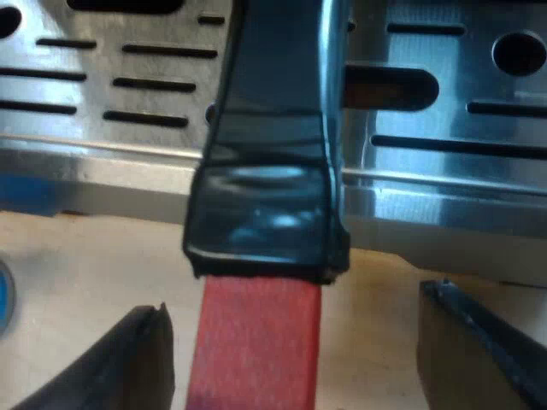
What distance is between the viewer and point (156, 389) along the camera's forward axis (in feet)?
0.373

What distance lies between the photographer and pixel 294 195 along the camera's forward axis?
8.4 cm

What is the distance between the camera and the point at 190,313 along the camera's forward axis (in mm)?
244

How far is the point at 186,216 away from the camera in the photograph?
0.285 ft

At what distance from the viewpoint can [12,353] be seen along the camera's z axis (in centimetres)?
25.3

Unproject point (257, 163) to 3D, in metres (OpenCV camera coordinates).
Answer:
(-0.004, -0.008, 0.086)

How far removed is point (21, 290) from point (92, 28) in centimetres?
13.2

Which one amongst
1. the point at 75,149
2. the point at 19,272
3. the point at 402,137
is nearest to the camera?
the point at 402,137

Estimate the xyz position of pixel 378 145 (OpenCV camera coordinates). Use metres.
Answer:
(0.036, -0.025, 0.193)

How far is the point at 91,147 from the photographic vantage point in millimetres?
214

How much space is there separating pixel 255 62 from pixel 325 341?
0.164 meters

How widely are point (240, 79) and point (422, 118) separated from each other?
119mm

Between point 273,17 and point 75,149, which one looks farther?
point 75,149

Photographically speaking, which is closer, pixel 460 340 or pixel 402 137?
pixel 460 340

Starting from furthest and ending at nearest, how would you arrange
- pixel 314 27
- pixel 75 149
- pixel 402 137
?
pixel 75 149 → pixel 402 137 → pixel 314 27

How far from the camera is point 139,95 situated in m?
0.216

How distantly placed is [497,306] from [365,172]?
88mm

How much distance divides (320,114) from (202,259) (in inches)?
1.21

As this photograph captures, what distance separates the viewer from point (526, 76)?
0.191m

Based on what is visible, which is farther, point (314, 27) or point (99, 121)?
point (99, 121)

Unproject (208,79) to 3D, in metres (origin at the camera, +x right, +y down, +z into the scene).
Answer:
(-0.030, -0.055, 0.214)

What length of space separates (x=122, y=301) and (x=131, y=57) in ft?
0.369

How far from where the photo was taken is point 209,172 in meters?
0.087
